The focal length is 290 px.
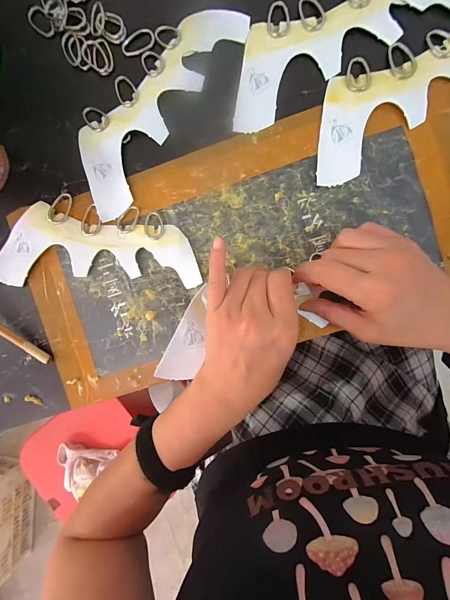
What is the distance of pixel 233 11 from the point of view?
0.923ft

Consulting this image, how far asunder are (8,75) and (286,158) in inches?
12.08

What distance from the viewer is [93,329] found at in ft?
1.00

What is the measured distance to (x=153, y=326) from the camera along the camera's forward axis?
11.53 inches

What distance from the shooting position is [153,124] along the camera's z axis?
290 mm

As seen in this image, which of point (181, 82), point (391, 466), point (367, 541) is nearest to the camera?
point (367, 541)

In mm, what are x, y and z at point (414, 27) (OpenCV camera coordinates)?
(169, -243, 271)

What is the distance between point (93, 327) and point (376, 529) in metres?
0.29

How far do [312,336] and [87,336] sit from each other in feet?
0.77

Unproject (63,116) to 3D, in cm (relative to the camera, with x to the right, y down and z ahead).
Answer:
(-16.7, -18.9, 30.5)

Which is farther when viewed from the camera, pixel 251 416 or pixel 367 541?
pixel 251 416

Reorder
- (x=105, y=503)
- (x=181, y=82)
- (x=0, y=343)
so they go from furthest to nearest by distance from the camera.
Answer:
(x=0, y=343) > (x=181, y=82) > (x=105, y=503)

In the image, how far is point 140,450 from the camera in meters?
0.26

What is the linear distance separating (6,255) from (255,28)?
33.3cm

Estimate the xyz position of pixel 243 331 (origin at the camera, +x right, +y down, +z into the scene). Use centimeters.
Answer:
(1.3, 2.4, 21.2)

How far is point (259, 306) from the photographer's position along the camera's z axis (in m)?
0.22

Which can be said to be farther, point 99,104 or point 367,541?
point 99,104

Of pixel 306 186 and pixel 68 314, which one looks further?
pixel 68 314

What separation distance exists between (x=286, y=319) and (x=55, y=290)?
248 mm

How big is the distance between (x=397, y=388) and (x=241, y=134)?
1.142ft

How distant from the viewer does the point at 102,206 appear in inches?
11.58

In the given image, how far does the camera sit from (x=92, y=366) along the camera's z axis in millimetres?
305

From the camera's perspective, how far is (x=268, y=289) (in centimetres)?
22.6
